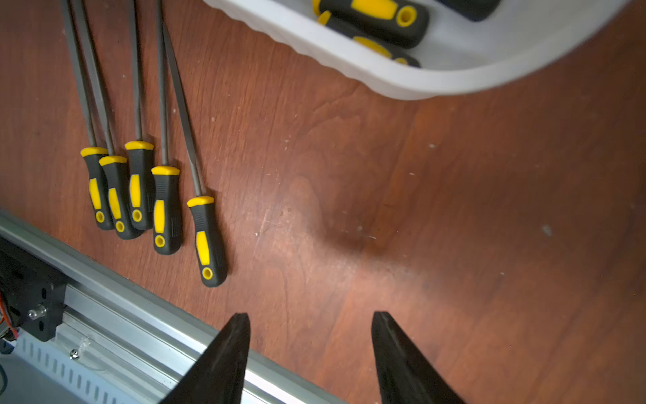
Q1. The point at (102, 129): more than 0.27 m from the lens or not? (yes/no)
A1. No

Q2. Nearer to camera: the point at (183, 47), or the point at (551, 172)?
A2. The point at (551, 172)

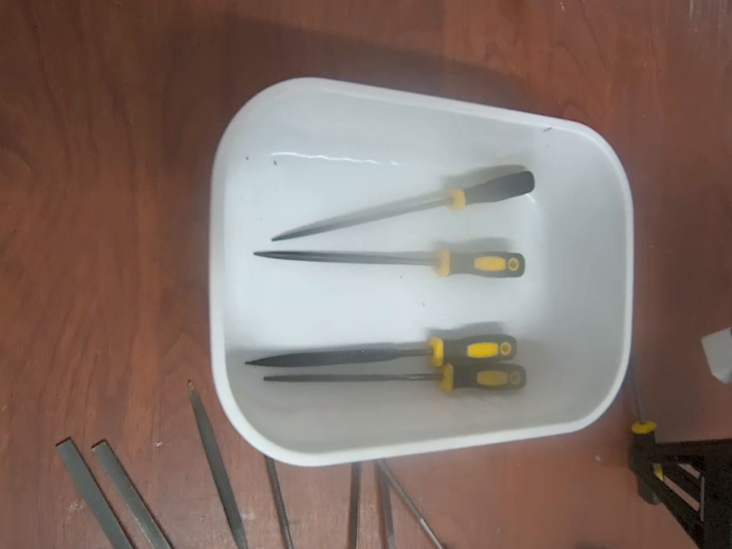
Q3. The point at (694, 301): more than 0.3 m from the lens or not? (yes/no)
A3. Yes

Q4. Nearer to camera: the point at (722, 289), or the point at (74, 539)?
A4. The point at (74, 539)

